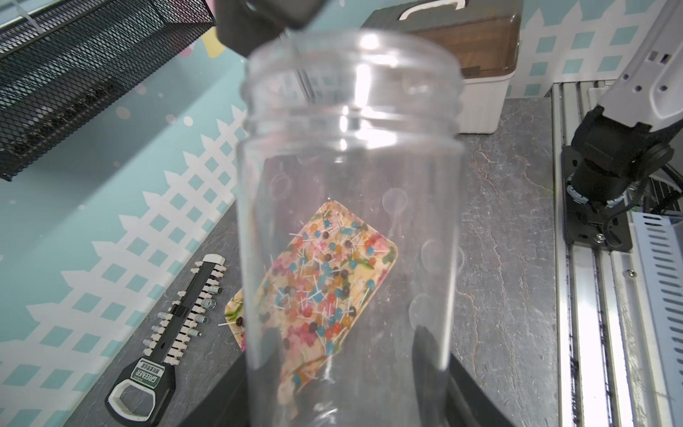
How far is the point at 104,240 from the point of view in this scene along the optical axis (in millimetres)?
479

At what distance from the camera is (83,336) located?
470 millimetres

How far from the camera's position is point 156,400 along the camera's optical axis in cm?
39.3

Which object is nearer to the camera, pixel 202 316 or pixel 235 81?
pixel 202 316

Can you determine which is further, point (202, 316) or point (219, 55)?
point (219, 55)

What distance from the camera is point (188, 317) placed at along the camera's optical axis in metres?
0.470

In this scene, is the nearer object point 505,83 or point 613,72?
point 505,83

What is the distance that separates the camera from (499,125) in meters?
0.544

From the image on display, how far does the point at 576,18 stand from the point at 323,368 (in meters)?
0.752

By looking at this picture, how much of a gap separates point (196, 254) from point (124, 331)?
0.660ft

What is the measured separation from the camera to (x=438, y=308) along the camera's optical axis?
77 millimetres

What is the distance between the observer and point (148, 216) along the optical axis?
0.538m

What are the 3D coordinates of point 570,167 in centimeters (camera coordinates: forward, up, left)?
(42.3, 6.6, -40.0)

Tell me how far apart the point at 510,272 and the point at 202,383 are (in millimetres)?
528

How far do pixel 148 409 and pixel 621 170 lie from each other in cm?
77.1

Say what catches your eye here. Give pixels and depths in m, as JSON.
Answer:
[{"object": "candies", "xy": [322, 289], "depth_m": 0.055}, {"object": "jar", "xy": [351, 185], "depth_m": 0.055}]

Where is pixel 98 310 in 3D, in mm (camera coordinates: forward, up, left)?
(484, -197, 501)

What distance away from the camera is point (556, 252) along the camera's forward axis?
36.3cm
